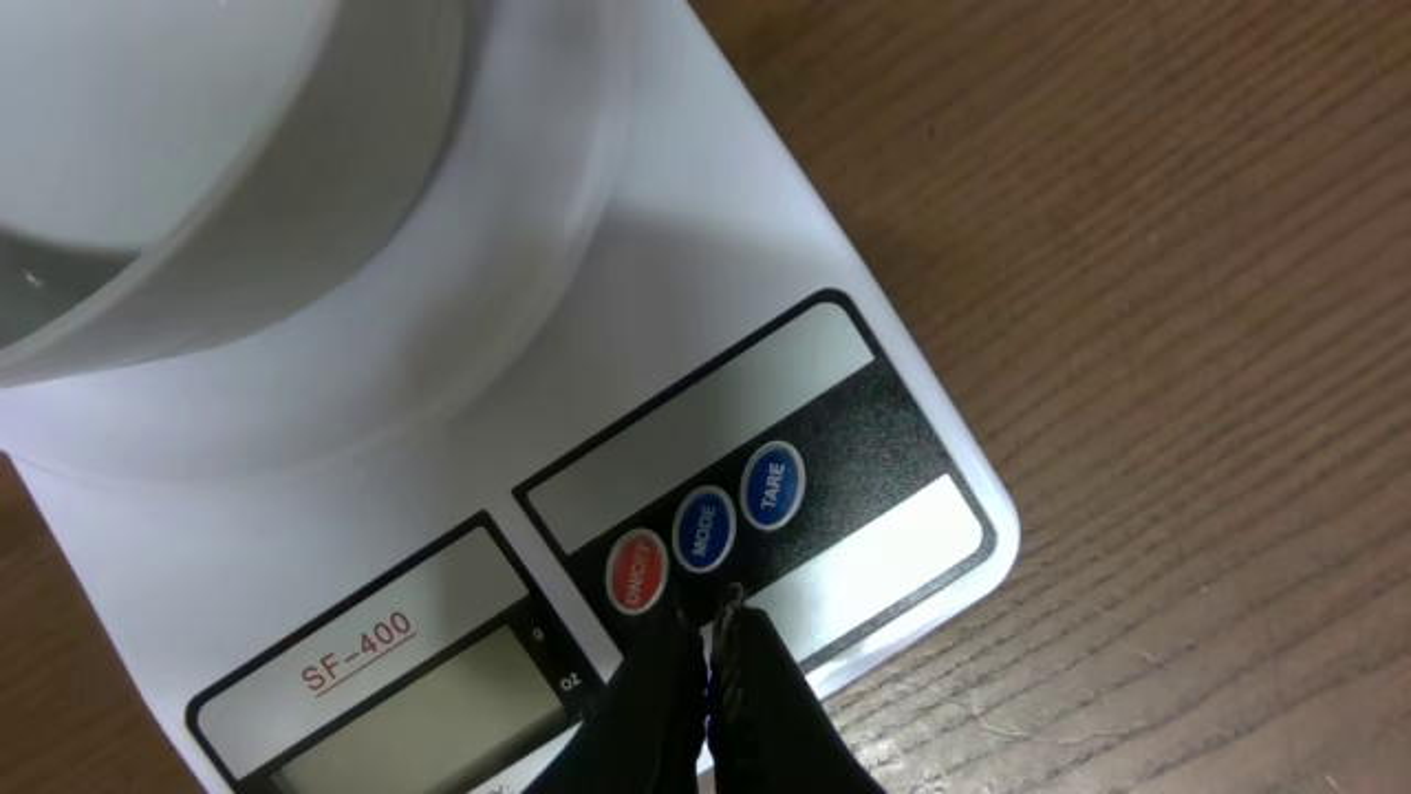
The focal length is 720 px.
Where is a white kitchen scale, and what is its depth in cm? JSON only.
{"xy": [375, 598], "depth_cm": 12.7}
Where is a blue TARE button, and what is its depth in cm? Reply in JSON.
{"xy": [772, 484], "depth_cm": 12.6}
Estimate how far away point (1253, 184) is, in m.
0.14
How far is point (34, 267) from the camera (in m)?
0.11
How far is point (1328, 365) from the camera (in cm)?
13.8
